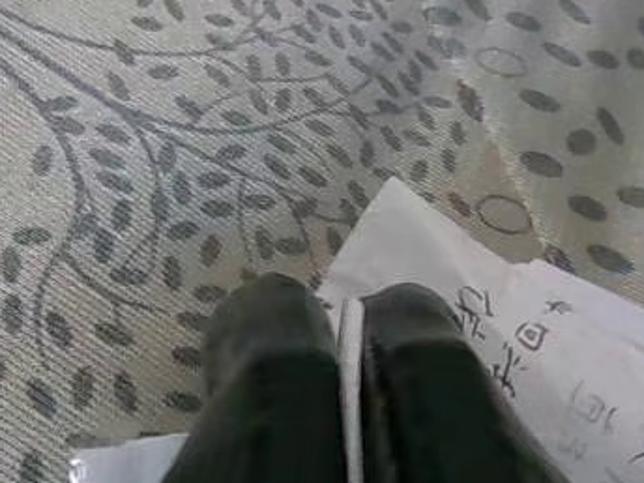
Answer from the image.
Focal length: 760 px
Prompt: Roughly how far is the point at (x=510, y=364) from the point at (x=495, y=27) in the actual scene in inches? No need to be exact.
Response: 3

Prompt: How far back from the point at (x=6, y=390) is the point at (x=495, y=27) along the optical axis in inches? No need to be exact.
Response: 3

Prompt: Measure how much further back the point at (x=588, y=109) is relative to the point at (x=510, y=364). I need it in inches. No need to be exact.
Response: 2

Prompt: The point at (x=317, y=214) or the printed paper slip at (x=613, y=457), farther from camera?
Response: point at (x=317, y=214)

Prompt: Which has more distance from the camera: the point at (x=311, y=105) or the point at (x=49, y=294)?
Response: point at (x=311, y=105)

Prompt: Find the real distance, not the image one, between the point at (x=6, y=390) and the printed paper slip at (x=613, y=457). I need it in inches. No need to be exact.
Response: 3

